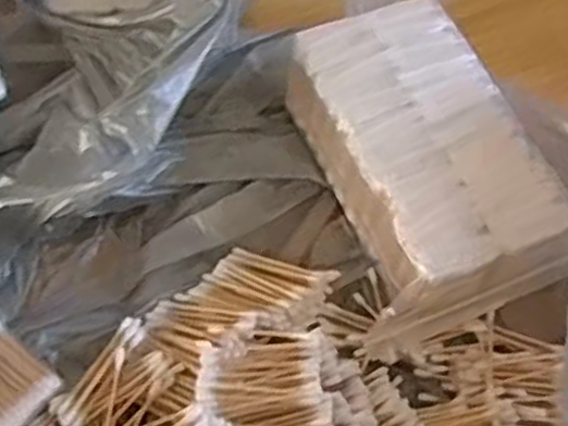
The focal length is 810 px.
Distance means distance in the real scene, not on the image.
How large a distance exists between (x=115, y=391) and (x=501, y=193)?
0.900ft

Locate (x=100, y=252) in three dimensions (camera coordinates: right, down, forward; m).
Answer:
(-0.130, 0.028, 0.581)

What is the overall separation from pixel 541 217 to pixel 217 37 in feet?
0.804

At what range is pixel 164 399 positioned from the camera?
499 millimetres

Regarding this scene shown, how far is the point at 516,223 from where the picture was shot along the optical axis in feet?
1.673

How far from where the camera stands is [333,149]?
564mm

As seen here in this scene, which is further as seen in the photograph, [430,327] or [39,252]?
[39,252]

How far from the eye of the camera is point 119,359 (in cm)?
50.9

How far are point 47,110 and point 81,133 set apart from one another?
1.40 inches

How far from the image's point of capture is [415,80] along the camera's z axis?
0.553 meters

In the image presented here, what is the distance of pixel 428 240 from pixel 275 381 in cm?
12.7

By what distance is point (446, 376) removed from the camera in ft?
1.729

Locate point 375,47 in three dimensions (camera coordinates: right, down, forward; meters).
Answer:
(0.064, -0.116, 0.564)

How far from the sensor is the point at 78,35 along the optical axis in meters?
0.570

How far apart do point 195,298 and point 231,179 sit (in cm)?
8.7

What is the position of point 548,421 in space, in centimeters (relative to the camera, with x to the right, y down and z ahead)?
(16.8, 13.2, 50.7)

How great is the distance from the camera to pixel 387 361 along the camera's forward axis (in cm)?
52.2

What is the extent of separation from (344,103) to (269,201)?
86 mm

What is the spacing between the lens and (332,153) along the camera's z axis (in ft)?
1.863
